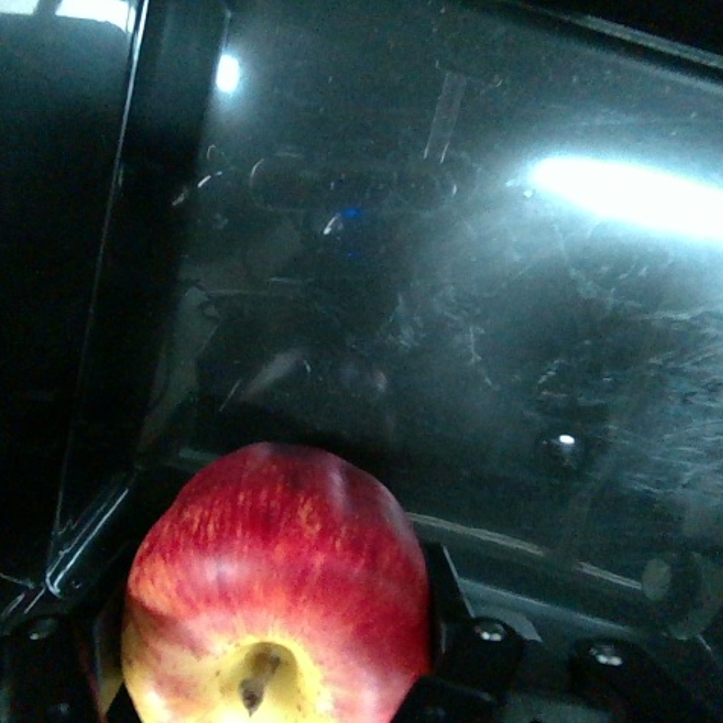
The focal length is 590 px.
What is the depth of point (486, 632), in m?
0.11
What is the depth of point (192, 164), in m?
0.16
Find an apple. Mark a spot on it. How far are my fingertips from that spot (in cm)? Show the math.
Where the fingertips would meet: at (283, 587), depth: about 16.4 cm
Apple: at (277, 605), depth: about 11.3 cm
Forward = object depth - fingertip depth = 11.3 - 16.4 = -5.1 cm
Right of the fingertips: about 0.2 cm
Down from the fingertips: about -1.6 cm
Straight-line distance = sqrt(forward^2 + right^2 + down^2) = sqrt((-5.1)^2 + 0.2^2 + (-1.6)^2) = 5.3 cm
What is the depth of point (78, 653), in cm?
10.5
